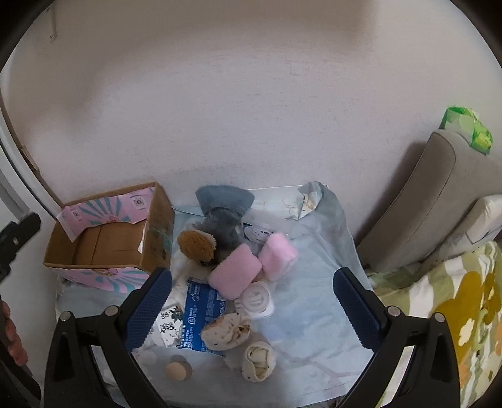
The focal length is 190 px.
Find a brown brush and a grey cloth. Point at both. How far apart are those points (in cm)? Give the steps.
Brown brush: at (196, 245), depth: about 26.6 cm
Grey cloth: at (224, 204), depth: about 32.3 cm
Difference in the image plane: about 6.9 cm
Depth difference = 32.3 - 26.6 = 5.7 cm
Distance = sqrt(difference in the image plane^2 + depth difference^2) = sqrt(6.9^2 + 5.7^2) = 8.9 cm
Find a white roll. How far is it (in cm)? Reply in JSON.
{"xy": [256, 300], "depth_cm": 26.4}
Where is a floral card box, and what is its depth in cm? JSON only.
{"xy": [169, 326], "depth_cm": 24.4}
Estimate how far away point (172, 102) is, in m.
0.223
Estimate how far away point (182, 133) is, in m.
0.264
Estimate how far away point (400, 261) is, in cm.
40.8
